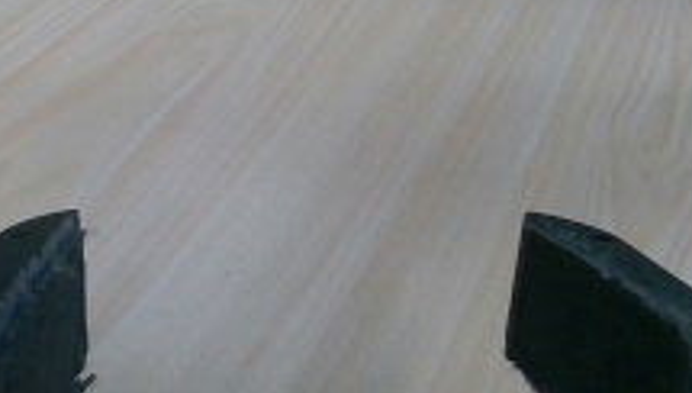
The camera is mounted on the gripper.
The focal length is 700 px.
Prompt: Quick one: depth of point (271,82)? No need to be exact. Write numbers in words.
Response: twenty-seven centimetres

Prompt: Quick one: depth of point (329,111)? No need to be exact. Write numbers in words.
Response: twenty-six centimetres

Prompt: Quick one: depth of point (123,378)? No need to be exact. Write numbers in words.
Response: seventeen centimetres

Prompt: Quick one: depth of point (262,140)? No need to be exact. Write numbers in words.
Response: twenty-four centimetres

Prompt: Quick one: depth of point (30,297)? No need to be exact. Write numbers in words.
Response: seven centimetres

Prompt: Quick one: depth of point (687,391)? No need to be exact. Write numbers in words.
Response: eight centimetres

Prompt: Give the depth of point (210,117) relative to the camera. No need to be exact. Write numbers in words.
Response: twenty-five centimetres

